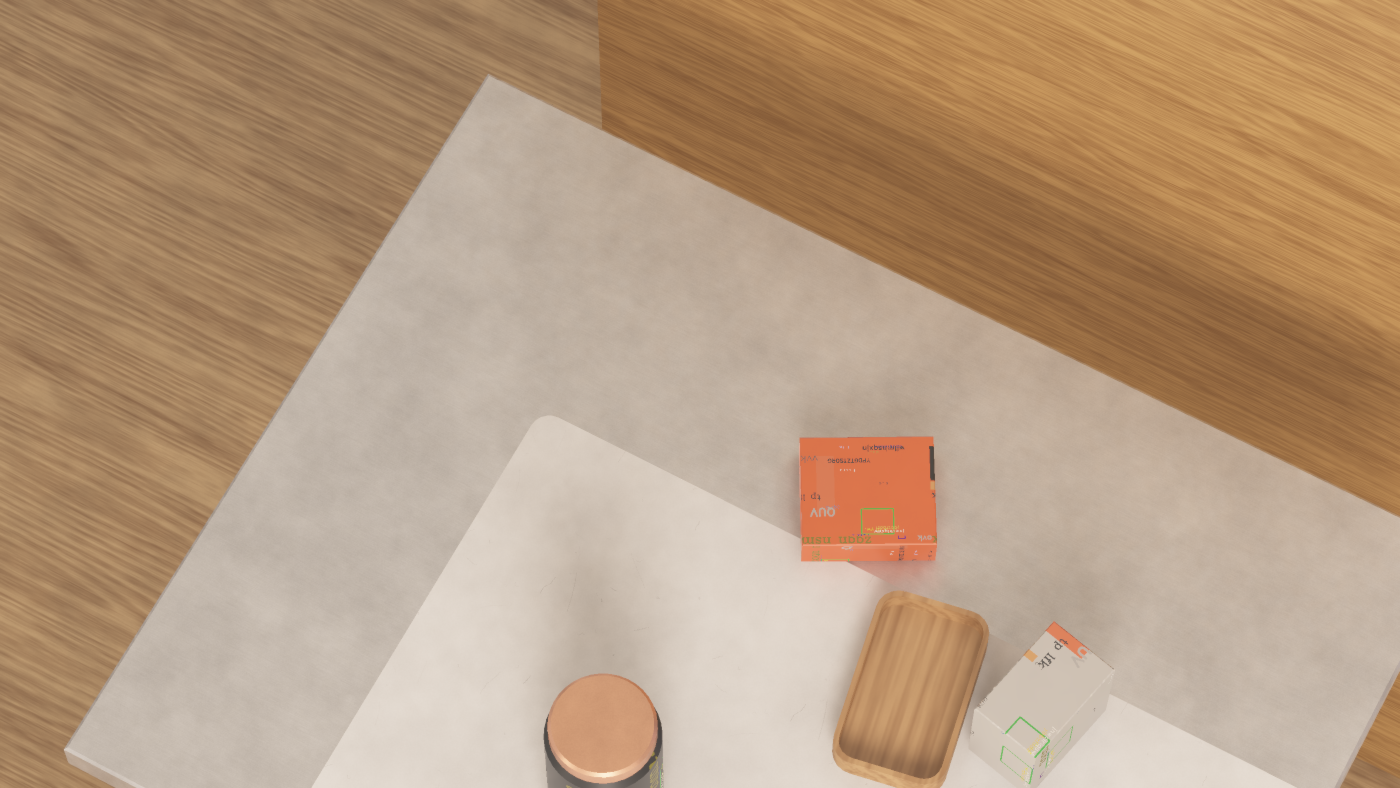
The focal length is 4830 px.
distance the jar located at [603, 736] to the tray located at [910, 691] (meters)	0.25
range to the tray located at [910, 691] (meters)	3.03
the jar located at [603, 736] distance from viewpoint (meters)	2.87
the surface at [879, 445] depth (from camera) (meters)	3.07
the box located at [867, 499] camera distance (meters)	3.06
the surface at [947, 652] distance from lens (meters)	3.04
